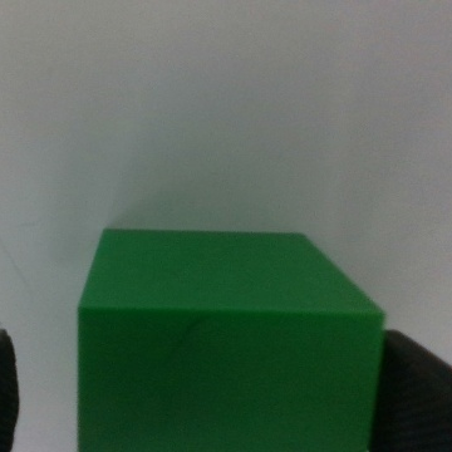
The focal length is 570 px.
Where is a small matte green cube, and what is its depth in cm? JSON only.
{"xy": [227, 339], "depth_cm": 9.4}
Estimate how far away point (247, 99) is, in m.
0.131
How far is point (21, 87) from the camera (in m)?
0.130
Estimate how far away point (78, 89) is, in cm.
13.0
